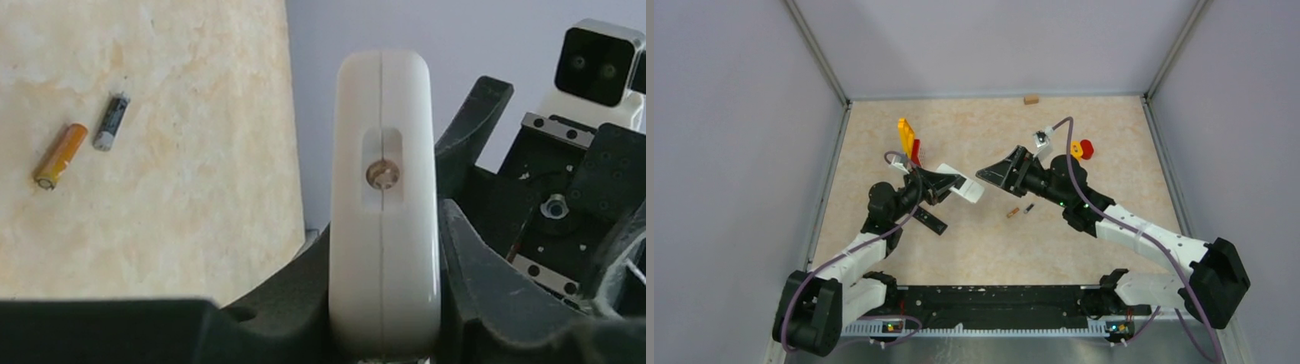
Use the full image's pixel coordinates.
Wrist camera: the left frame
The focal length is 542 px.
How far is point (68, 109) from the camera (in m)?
0.32
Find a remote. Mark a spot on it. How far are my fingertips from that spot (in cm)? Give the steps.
Where the fingertips would meet: pixel (401, 210), depth ≈ 14.9 cm
Remote: pixel (385, 154), depth ≈ 9.0 cm
Forward = object depth − fingertip depth = 9.0 − 14.9 = -5.9 cm
Right of the fingertips ≈ -0.3 cm
Down from the fingertips ≈ -1.7 cm
Straight-line distance = √(forward² + right² + down²) = √((-5.9)² + (-0.3)² + (-1.7)²) = 6.1 cm
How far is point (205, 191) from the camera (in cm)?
50.0
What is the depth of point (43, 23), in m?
0.30
